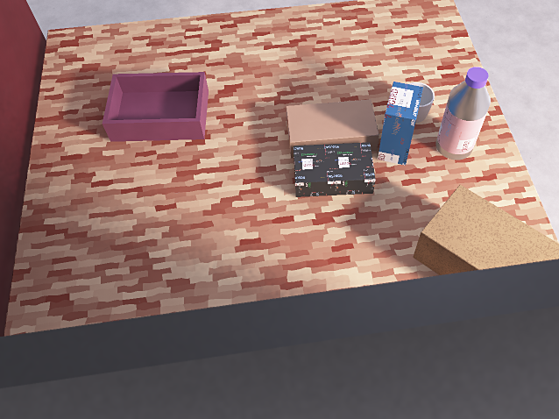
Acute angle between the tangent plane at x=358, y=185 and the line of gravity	0°
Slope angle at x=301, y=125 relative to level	0°
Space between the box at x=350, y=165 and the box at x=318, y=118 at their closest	5 mm
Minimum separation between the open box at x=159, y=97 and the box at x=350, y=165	157 mm
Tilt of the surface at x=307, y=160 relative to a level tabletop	0°
